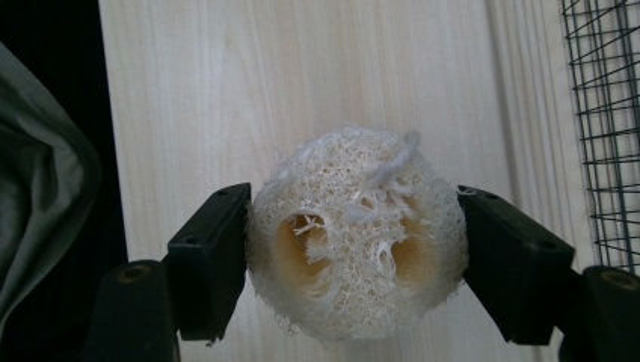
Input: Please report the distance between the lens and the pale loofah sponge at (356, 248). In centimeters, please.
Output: That's 7.5 centimeters.
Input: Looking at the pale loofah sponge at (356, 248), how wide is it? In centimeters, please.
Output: It measures about 5.1 centimeters.
